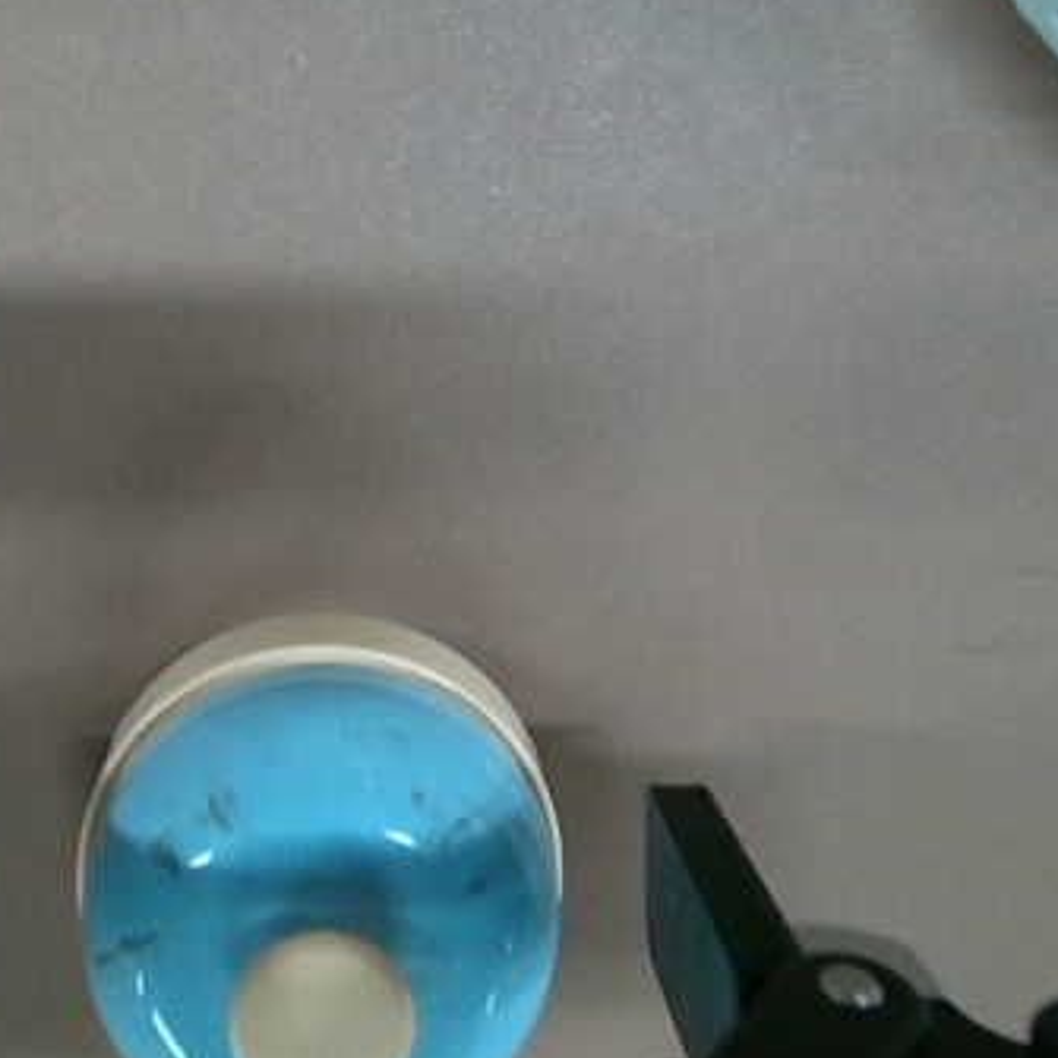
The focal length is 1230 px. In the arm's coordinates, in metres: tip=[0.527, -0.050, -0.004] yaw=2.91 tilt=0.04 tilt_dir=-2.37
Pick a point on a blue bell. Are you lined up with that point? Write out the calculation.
Blue bell: at (320, 895)
Where the gripper would land: (286, 813)
Offset right in the image ≈ 0.005 m
Offset up in the image ≈ 0.004 m
Image right, in the arm's axes = (cos(yaw), sin(yaw)) = (cos(2.91), sin(2.91)) = (-0.973, 0.230)
Image up, in the arm's axes = (-sin(yaw), cos(yaw)) = (-0.230, -0.973)
Move = offset right · image right + offset up · image up = 0.005 · (-0.973, 0.230) + 0.004 · (-0.230, -0.973) = (-0.006, -0.003) m
Goal = tip + move = (0.527, -0.050) + (-0.006, -0.003) = (0.521, -0.053) m
Length of the move = √((-0.006)² + (-0.003)²) = 0.007 m
Lined up (within 0.02 m)? 0.007 < 0.02, so yes
